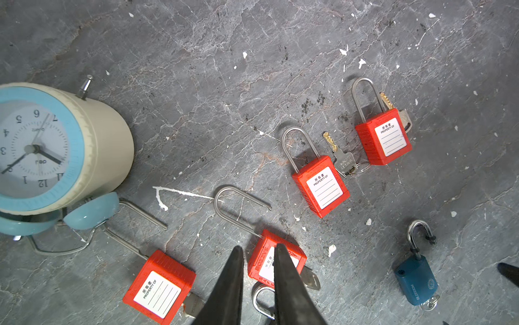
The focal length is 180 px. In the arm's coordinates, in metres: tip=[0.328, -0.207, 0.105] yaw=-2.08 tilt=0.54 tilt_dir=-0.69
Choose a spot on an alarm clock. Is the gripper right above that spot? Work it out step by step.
Alarm clock: pixel (56, 149)
Spot straight below the gripper: (247, 213)
Error right in the picture ≈ -0.134 m
Error up in the picture ≈ 0.056 m
Picture right, in the arm's axes = (cos(yaw), sin(yaw)) = (cos(-2.08), sin(-2.08)) = (-0.487, -0.873)
Picture up, in the arm's axes = (-sin(yaw), cos(yaw)) = (0.873, -0.487)
Move = error right × picture right + error up × picture up = -0.134 × (-0.487, -0.873) + 0.056 × (0.873, -0.487) = (0.114, 0.090) m
New position = tip + move = (0.328, -0.207) + (0.114, 0.090) = (0.442, -0.117) m
Length of the move = √(0.114² + 0.090²) = 0.145 m
Lined up (within 0.02 m)? 0.145 ≥ 0.02, so no
